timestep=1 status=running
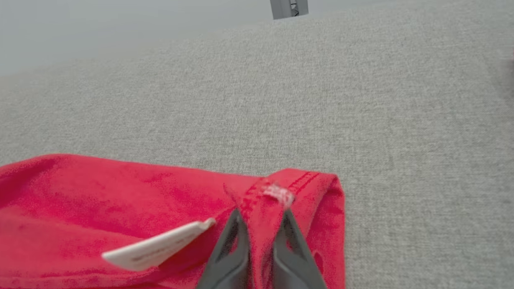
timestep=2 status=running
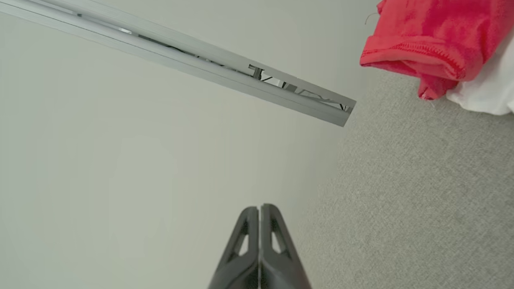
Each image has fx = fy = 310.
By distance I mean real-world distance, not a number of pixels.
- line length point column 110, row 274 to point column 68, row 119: 19.9 inches
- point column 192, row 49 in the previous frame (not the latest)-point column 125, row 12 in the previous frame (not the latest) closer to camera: point column 192, row 49 in the previous frame (not the latest)
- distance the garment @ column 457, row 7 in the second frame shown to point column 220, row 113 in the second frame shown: 23.6 inches
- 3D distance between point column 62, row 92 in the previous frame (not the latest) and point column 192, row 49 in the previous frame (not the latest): 5.4 inches
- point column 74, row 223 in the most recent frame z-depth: 33.5 inches
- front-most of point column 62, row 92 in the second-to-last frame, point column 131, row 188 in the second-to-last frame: point column 131, row 188 in the second-to-last frame
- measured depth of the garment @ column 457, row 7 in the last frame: 7.1 inches
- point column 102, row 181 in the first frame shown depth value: 6.0 inches
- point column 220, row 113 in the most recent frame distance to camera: 29.4 inches
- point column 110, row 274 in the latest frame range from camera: 36.4 inches
